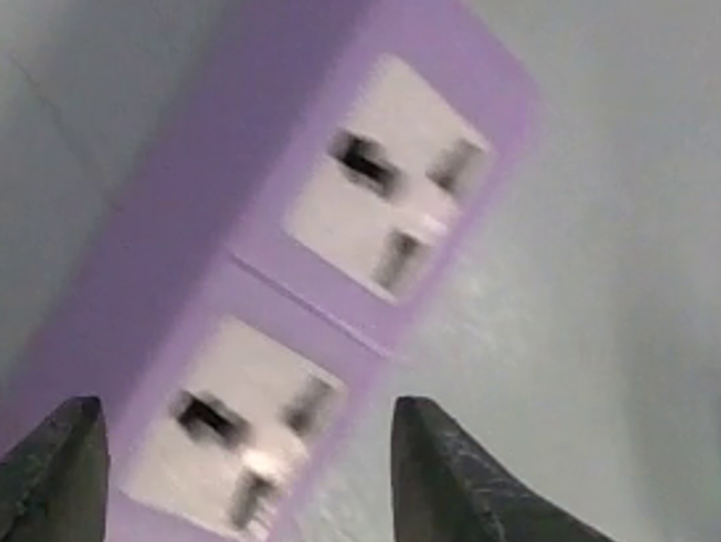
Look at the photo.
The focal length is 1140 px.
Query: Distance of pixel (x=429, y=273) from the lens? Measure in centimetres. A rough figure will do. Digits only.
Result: 21
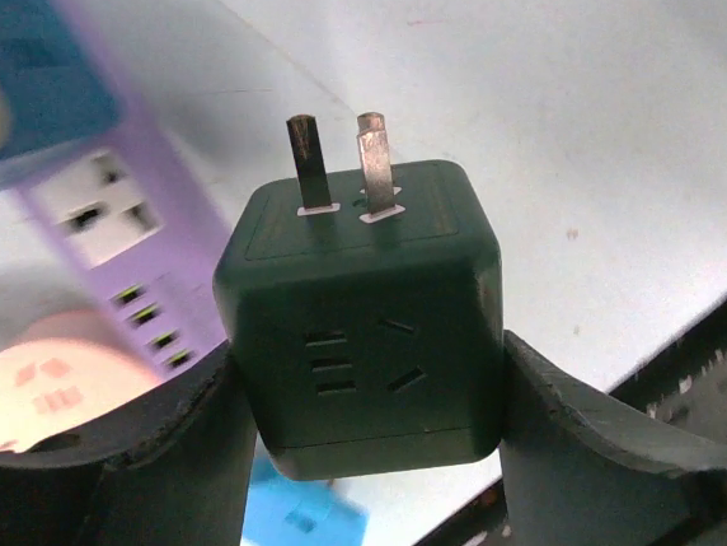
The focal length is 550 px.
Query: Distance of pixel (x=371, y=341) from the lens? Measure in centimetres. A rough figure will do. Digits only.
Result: 10
